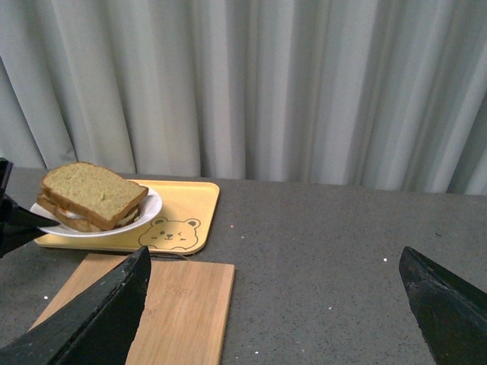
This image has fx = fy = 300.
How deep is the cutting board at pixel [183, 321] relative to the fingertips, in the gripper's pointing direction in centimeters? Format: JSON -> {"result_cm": 16.3}
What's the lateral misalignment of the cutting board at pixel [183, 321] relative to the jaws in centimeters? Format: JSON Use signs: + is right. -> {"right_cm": -8.3}
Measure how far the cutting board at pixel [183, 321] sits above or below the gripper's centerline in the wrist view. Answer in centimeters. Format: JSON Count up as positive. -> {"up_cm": -26.2}
